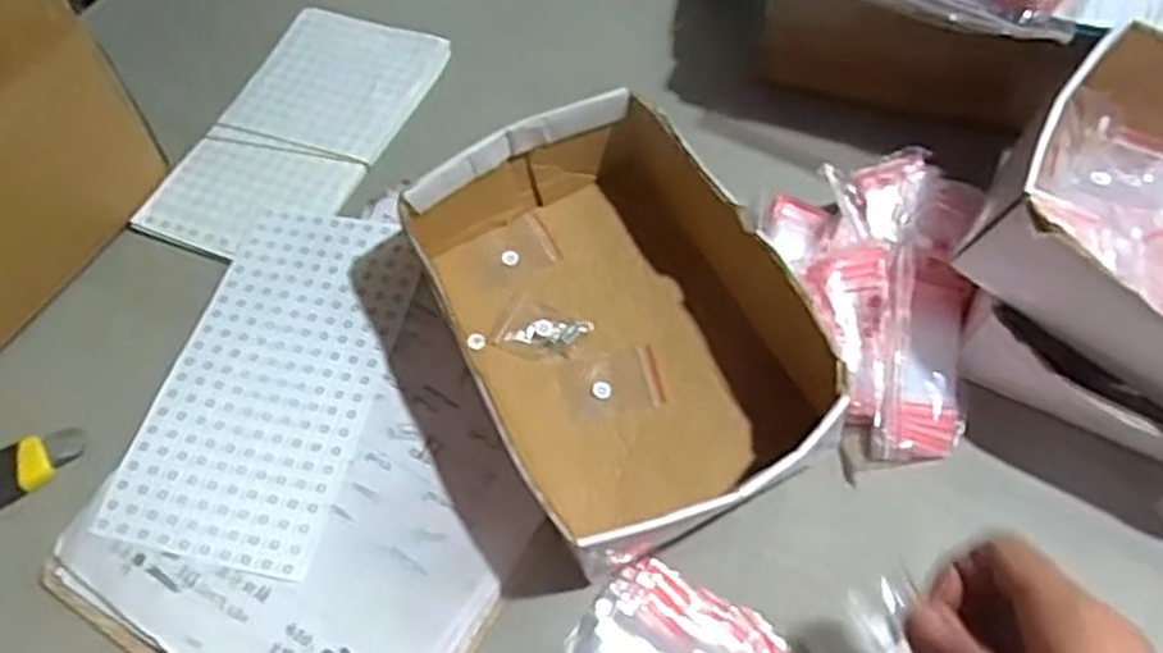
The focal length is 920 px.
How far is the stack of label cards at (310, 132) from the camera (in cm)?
63.0
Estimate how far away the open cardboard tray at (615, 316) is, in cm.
49.8
